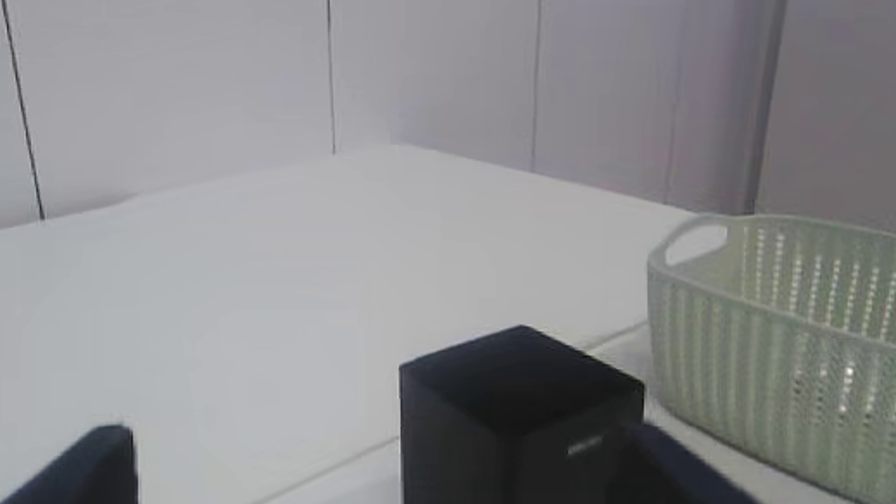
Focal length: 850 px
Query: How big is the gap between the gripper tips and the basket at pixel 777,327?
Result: Roughly 36.5 cm.
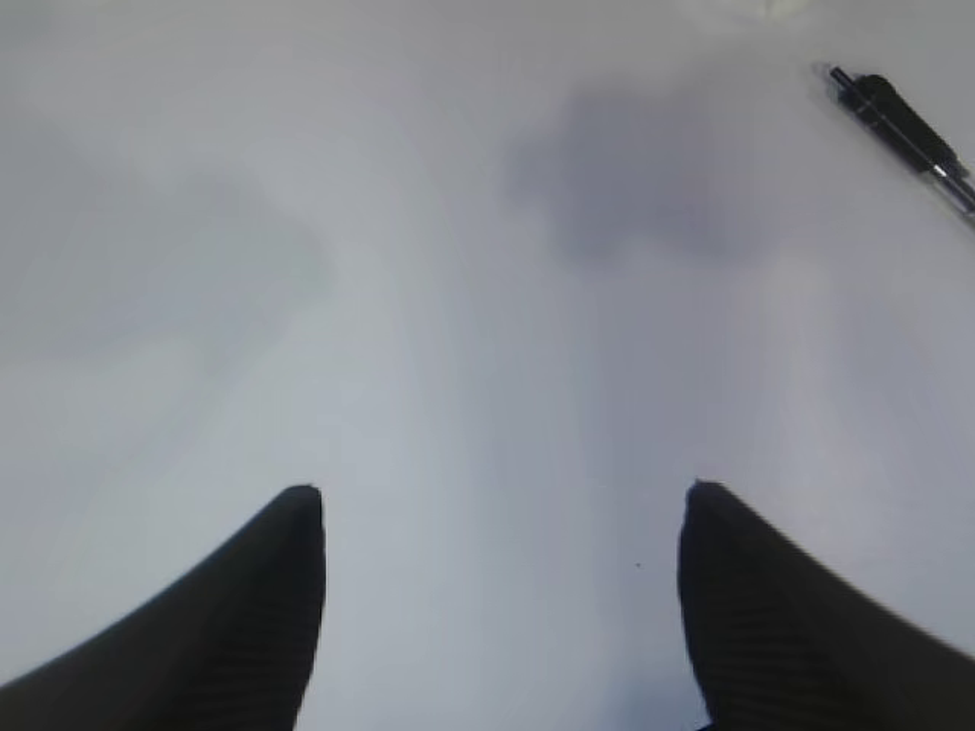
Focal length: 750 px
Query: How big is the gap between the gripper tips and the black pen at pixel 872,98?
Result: Roughly 24.3 cm.
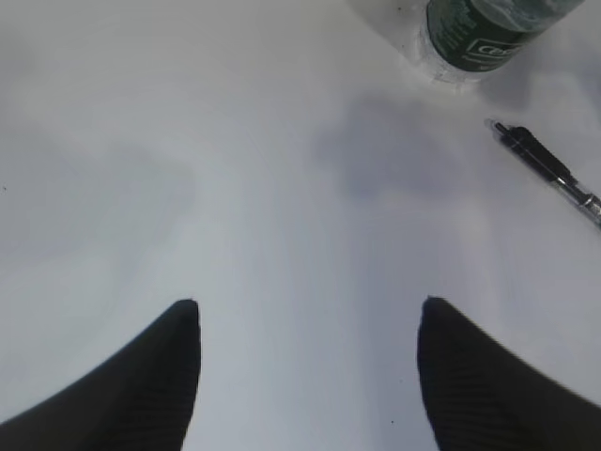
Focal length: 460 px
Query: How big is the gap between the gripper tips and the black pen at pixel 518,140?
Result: Roughly 23.9 cm.
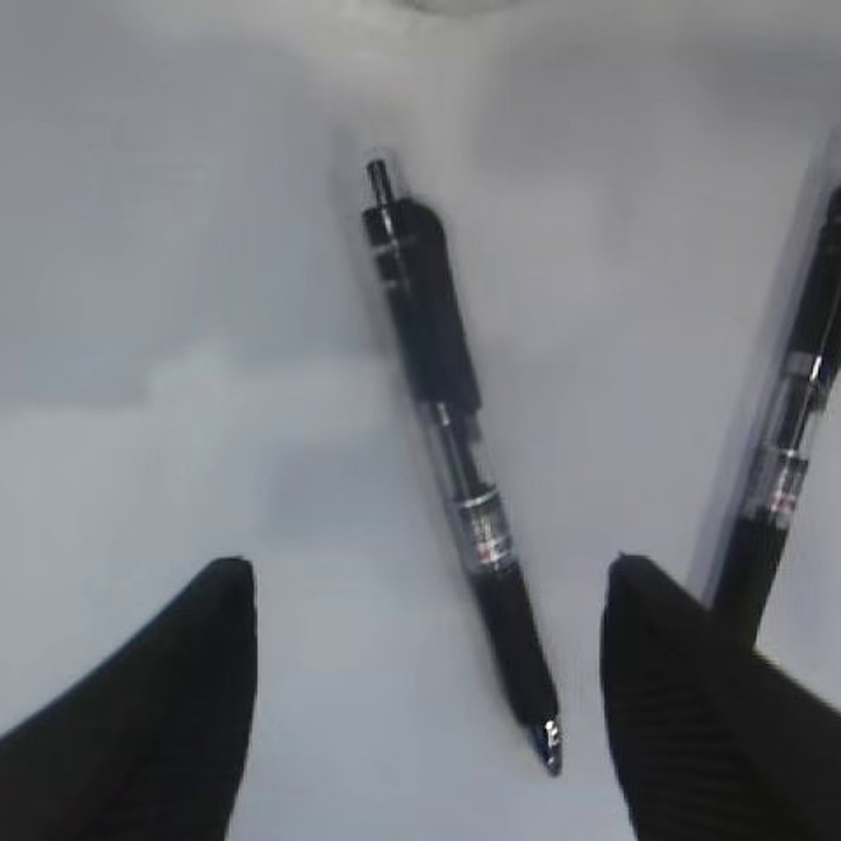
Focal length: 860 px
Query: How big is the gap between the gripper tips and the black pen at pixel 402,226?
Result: Roughly 8.8 cm.
